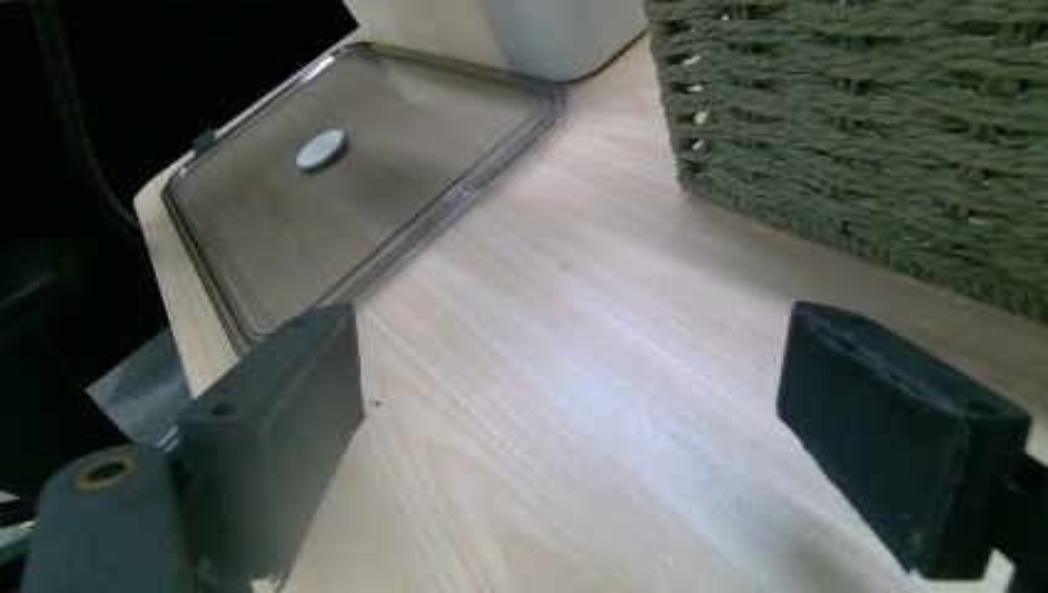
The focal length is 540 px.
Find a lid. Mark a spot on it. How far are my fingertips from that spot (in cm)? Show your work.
Where the fingertips would meet: at (565, 325), depth ≈ 11.2 cm
Lid: at (347, 169), depth ≈ 32.2 cm
Forward = object depth − fingertip depth = 32.2 − 11.2 = 21.0 cm
Right of the fingertips ≈ -11.4 cm
Down from the fingertips ≈ -8.2 cm
Distance = √(forward² + right² + down²) = √(21.0² + (-11.4)² + (-8.2)²) = 25.3 cm
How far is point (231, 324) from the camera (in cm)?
25.6
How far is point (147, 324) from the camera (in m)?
1.275
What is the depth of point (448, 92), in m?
0.332
